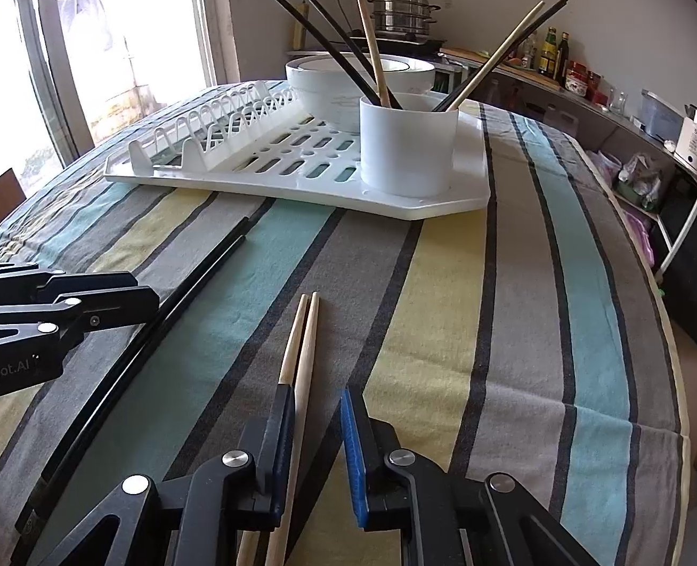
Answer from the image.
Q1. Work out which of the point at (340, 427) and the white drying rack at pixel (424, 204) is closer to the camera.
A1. Looking at the point at (340, 427) and the white drying rack at pixel (424, 204), what sits nearer the lens is the point at (340, 427).

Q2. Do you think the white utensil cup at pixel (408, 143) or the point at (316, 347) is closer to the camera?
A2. Out of the white utensil cup at pixel (408, 143) and the point at (316, 347), closest to the camera is the point at (316, 347).

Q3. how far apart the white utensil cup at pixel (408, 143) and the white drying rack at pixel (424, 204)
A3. In the real scene, the white utensil cup at pixel (408, 143) and the white drying rack at pixel (424, 204) are separated by 41 millimetres, point to point.

